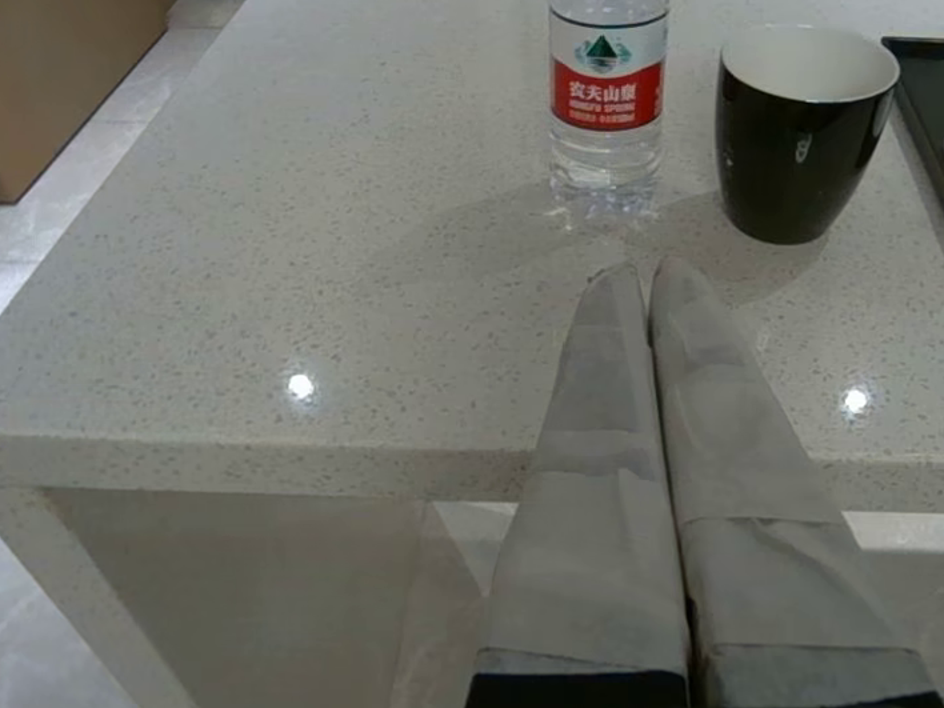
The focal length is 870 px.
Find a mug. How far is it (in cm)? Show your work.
Position in the image: (804, 75)
Opposite edges: (797, 243), (812, 26)
Size in the image = √((812 - 797)² + (243 - 26)²) = 218 px
Physical size ≈ 12.1 cm
Distance from the camera = focal length · physical size / size in the image = 870 · 12.1 / 218 = 48.3 cm
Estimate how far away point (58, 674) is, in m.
1.12
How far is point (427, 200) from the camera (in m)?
0.52
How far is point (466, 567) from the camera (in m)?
1.20
